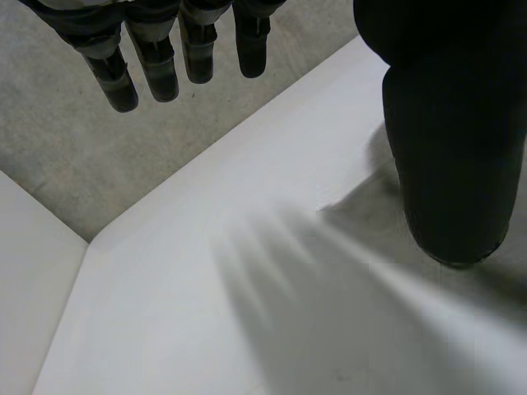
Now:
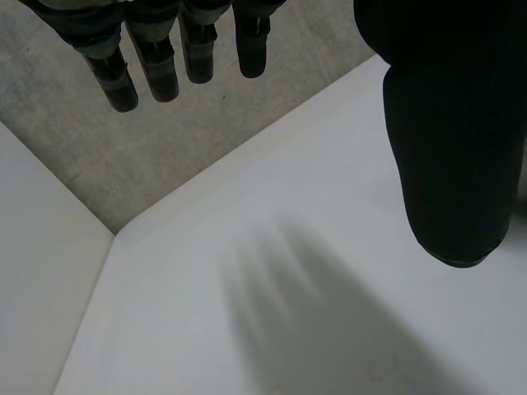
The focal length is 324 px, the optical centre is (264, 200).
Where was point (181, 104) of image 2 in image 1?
[149, 104]
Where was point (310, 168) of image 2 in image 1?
[282, 163]
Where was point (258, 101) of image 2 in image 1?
[229, 98]
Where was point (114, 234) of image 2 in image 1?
[87, 243]
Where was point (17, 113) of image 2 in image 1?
out of view
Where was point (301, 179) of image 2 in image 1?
[273, 175]
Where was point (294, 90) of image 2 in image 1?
[264, 84]
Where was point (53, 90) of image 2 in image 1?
[10, 96]
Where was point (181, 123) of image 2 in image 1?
[150, 123]
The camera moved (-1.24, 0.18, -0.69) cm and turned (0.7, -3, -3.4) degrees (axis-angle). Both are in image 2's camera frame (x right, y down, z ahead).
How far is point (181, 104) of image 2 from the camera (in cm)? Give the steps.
In image 1: (149, 104)
Lens distortion: small
Corrected for the turn = (149, 104) rotated by (-0.7, 3, 3.4) degrees = (174, 104)
Disparity in x = 174 − 181 = -7 px, too small to triangulate
Depth by eye ≈ 63.5 cm
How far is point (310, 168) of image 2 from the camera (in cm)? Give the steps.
In image 1: (282, 163)
Lens distortion: small
Corrected for the turn = (282, 163) rotated by (-0.7, 3, 3.4) degrees = (301, 168)
Disparity in x = 301 − 310 = -9 px, too small to triangulate
Depth by eye ≈ 40.4 cm
